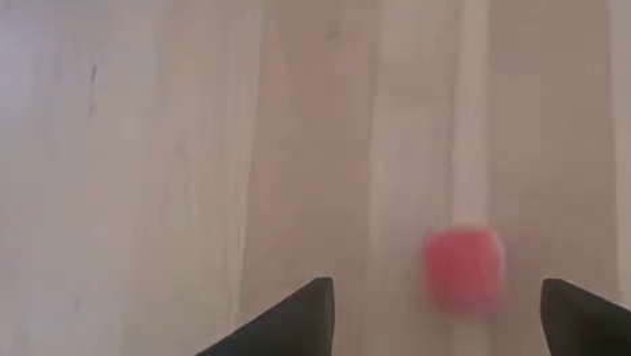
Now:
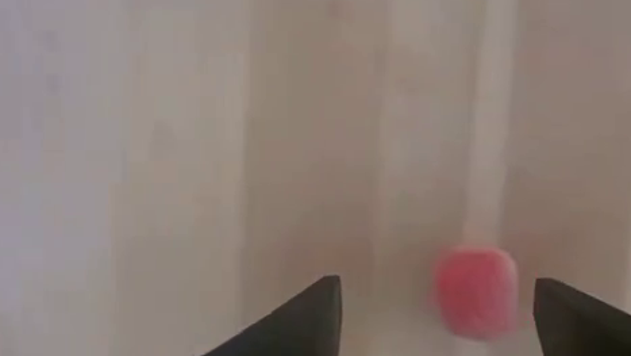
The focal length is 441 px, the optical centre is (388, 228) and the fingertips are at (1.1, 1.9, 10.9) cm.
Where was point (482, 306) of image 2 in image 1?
[473, 281]
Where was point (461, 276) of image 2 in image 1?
[450, 255]
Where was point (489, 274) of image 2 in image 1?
[478, 251]
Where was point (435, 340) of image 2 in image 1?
[430, 326]
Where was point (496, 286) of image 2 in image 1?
[485, 261]
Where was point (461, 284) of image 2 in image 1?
[451, 262]
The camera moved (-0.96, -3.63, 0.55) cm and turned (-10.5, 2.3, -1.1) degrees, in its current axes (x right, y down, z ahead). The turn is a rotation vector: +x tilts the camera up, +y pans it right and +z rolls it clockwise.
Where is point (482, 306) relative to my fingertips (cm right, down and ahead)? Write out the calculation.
Match in image 1: (473, 281)
Lens distortion: small
Without the rotation = (473, 281) rotated by (10.5, -2.3, 1.1) degrees = (454, 201)
Shift in y = 201 - 306 = -105 px
Pixels from centre = 201 - 228 = -27 px
Depth = (focal length * move down - pixels from centre * move ahead) / shift = (441 * (-3.63) - (-27) * 0.55) / (-105) = (-1600.83 - (-14.85)) / (-105) = -1585.98 / (-105) = 15.1 cm
Right of the camera = (x - centre x) * depth / focal length = (482 - 388) * 15.1 / 441 = 3.2 cm
Down from the camera = (y - centre y) * depth / focal length = (306 - 228) * 15.1 / 441 = 2.7 cm
From the fingertips = (right, down, depth) - fingertips = (3.2, 2.7, 15.1) - (1.1, 1.9, 10.9) = (2.1, 0.8, 4.2) cm
Is that point where the fingertips would close? no
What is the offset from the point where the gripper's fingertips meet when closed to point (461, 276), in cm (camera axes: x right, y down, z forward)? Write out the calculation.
Match in image 1: (450, 255)
Lens distortion: small
Without the rotation = (450, 255) rotated by (10.5, -2.3, 1.1) degrees = (433, 175)
Shift in y = 175 - 276 = -101 px
Pixels from centre = 175 - 228 = -53 px
Depth = (focal length * move down - pixels from centre * move ahead) / shift = (441 * (-3.63) - (-53) * 0.55) / (-101) = (-1600.83 - (-29.15)) / (-101) = -1571.68 / (-101) = 15.6 cm
Right of the camera = (x - centre x) * depth / focal length = (461 - 388) * 15.6 / 441 = 2.6 cm
Down from the camera = (y - centre y) * depth / focal length = (276 - 228) * 15.6 / 441 = 1.7 cm
From the fingertips = (right, down, depth) - fingertips = (2.6, 1.7, 15.6) - (1.1, 1.9, 10.9) = (1.5, -0.2, 4.7) cm
Is that point where the fingertips would close? no
